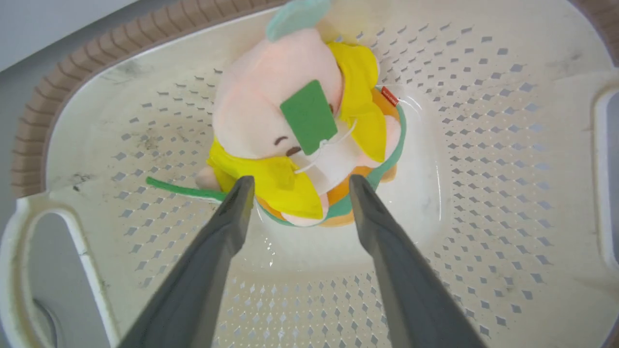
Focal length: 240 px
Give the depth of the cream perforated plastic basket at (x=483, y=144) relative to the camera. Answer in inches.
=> 7.4 inches from the camera.
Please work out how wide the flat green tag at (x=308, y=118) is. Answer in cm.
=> Looks like 2.1 centimeters.
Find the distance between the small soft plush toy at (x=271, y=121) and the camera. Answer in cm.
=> I'd say 10.9 centimeters.
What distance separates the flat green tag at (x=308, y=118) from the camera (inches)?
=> Maybe 4.4 inches.
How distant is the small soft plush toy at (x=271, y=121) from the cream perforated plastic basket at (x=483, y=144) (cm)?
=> Best guess: 17.8 centimeters.
